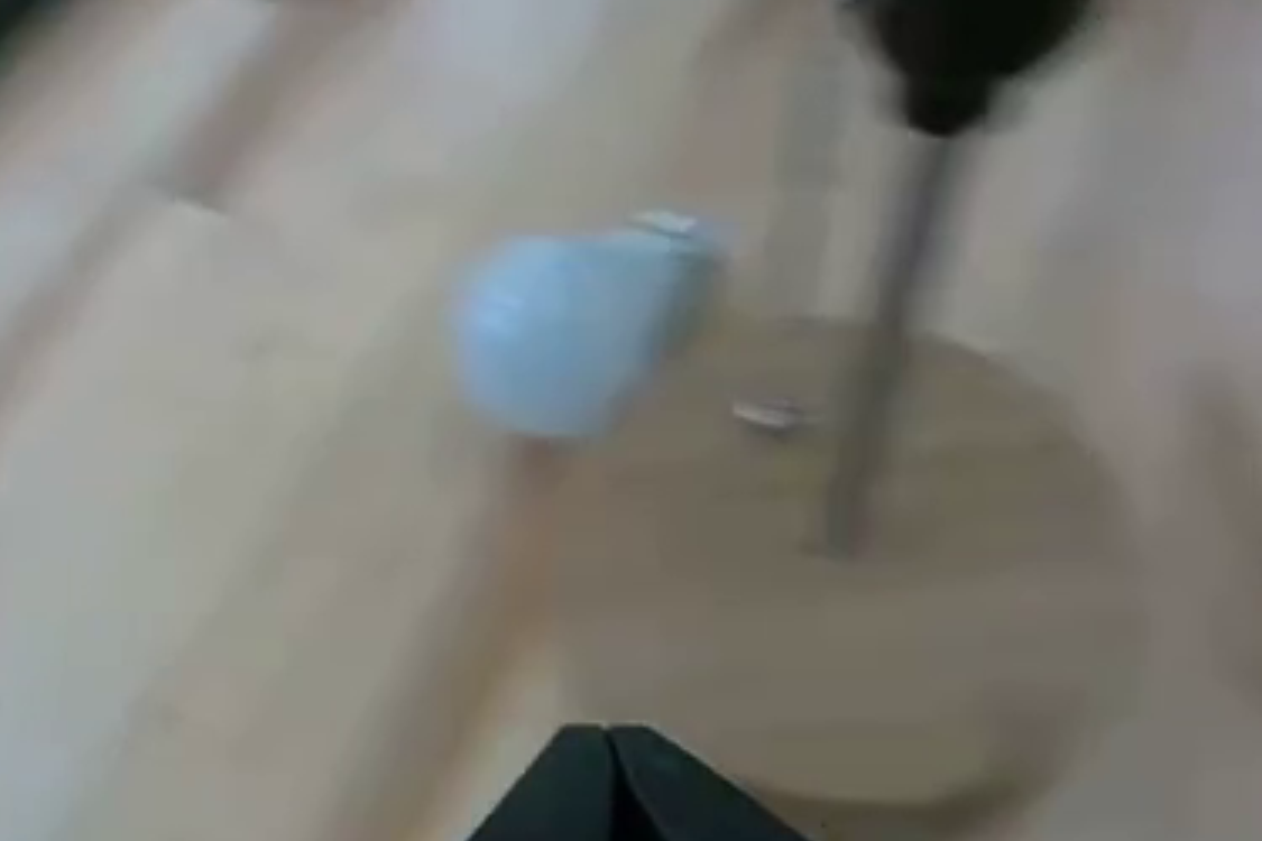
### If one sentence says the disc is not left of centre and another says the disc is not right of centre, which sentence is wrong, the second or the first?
the second

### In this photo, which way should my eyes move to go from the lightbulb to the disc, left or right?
right

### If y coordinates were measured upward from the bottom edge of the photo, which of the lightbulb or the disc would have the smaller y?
the disc

